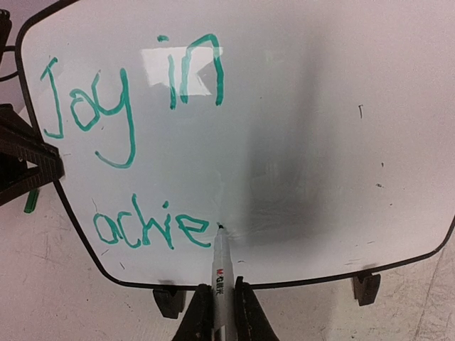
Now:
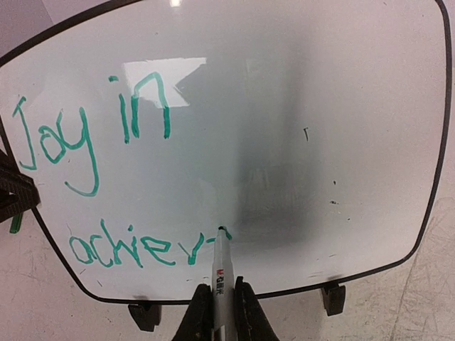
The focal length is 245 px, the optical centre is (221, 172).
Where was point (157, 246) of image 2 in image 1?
[193, 225]
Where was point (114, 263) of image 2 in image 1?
[141, 244]
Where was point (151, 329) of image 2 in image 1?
[175, 317]
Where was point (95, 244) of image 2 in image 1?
[123, 222]
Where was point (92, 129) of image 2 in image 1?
[132, 93]
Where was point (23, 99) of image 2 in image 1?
[55, 60]
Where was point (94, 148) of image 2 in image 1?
[133, 114]
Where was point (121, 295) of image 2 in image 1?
[145, 278]
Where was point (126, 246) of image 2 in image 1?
[158, 225]
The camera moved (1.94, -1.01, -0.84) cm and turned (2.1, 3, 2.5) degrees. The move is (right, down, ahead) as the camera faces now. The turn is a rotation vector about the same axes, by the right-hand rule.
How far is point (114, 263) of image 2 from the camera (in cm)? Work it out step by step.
In image 1: (141, 244)
Lens distortion: too large to triangulate
Estimated depth ≈ 16.5 cm
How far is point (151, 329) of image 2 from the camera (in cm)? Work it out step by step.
In image 1: (175, 317)
Lens distortion: too large to triangulate
Estimated depth ≈ 17.6 cm
